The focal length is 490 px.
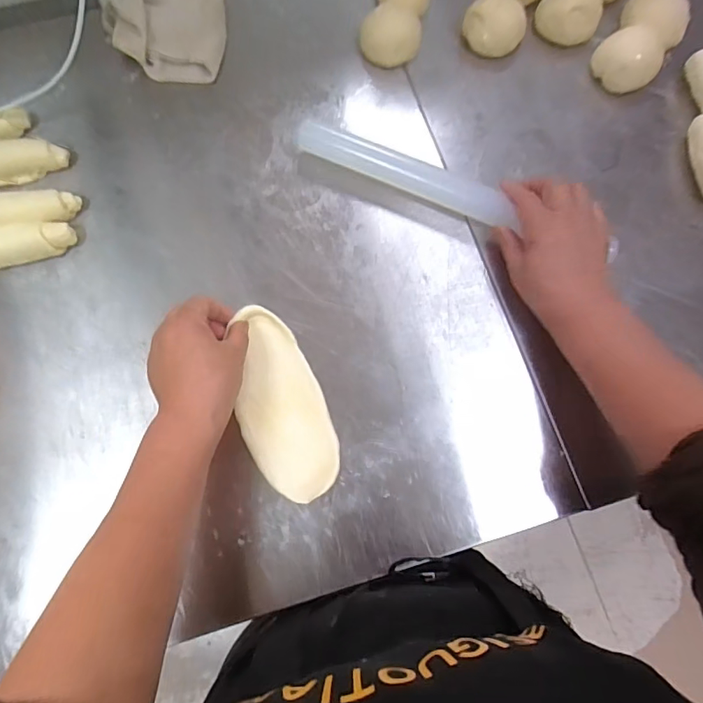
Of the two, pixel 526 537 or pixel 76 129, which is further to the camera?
pixel 526 537

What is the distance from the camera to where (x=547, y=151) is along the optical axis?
1.656 feet

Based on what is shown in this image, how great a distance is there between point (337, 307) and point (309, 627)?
0.853 feet

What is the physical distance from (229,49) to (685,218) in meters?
0.509

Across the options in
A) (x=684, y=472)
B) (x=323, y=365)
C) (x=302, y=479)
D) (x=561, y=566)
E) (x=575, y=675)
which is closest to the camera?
(x=575, y=675)

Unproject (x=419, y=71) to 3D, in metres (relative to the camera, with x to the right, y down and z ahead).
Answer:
(0.074, -0.306, 0.533)

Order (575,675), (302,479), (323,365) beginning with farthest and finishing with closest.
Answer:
(323,365) > (302,479) > (575,675)

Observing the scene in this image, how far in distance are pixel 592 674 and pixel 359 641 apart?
14.5 centimetres

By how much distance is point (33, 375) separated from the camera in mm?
440

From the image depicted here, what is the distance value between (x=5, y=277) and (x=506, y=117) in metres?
0.529

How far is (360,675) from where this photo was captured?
222 millimetres

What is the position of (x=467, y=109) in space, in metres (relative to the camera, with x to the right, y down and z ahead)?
(0.124, -0.260, 0.524)

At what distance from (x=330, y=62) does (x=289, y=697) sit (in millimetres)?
572

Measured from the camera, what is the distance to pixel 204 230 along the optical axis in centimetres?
47.6

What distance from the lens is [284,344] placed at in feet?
1.434

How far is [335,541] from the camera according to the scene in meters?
0.397

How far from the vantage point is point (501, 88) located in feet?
1.741

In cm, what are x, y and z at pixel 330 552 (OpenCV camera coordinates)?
(-1.7, 16.2, 39.5)

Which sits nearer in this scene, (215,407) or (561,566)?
(215,407)

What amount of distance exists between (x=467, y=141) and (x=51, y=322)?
45.0 cm

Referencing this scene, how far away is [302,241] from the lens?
1.565 ft

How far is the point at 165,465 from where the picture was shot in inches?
12.58

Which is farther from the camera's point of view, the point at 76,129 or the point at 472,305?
the point at 76,129
